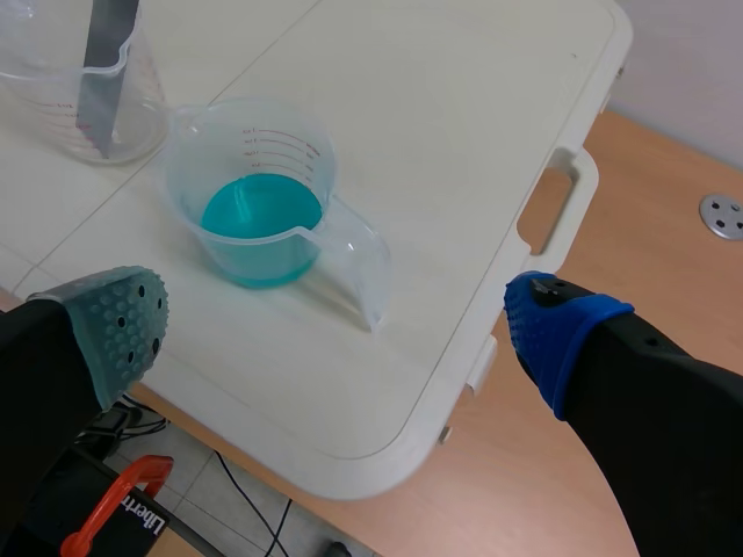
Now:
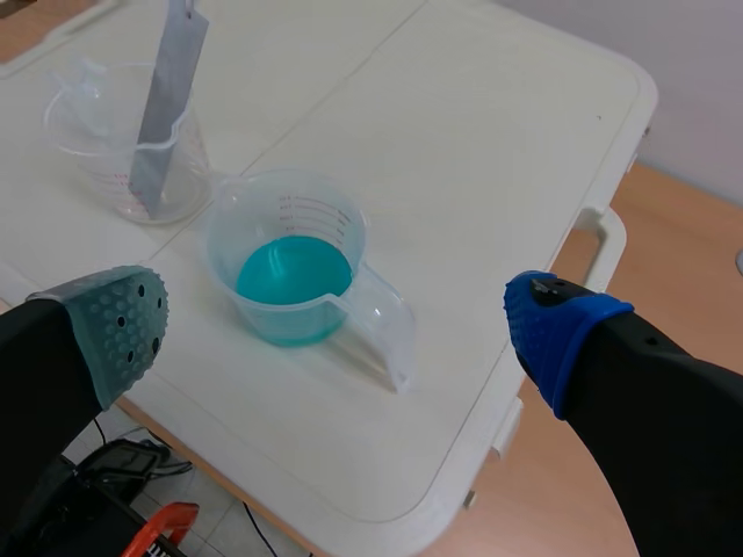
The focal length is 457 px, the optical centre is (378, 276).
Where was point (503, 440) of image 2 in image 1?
[477, 376]
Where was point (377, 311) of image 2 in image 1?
[351, 246]
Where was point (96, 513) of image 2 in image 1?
[67, 469]
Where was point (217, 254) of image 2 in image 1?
[178, 190]
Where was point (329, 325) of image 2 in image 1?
[299, 265]
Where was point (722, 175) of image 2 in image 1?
[690, 120]
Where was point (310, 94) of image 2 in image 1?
[273, 26]
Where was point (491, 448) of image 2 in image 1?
[466, 384]
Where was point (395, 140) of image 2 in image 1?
[364, 76]
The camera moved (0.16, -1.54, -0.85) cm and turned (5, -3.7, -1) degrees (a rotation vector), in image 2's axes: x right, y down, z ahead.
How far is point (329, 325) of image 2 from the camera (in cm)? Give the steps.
Match in image 1: (299, 265)
Lens distortion: small
Without the rotation = (299, 265) rotated by (-5, 3.7, 1) degrees = (329, 304)
Shift in y = 304 - 325 = -21 px
Pixels from centre = 304 - 276 = 28 px
Depth = (focal length · move down - pixels from centre · move ahead) / shift = (457 · (-1.54) - 28 · (-0.85)) / (-21) = (-703.78 - (-23.8)) / (-21) = -679.98 / (-21) = 32.4 cm
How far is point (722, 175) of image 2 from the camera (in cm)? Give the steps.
Match in image 1: (690, 120)
Lens distortion: too large to triangulate
Depth ≈ 60.7 cm
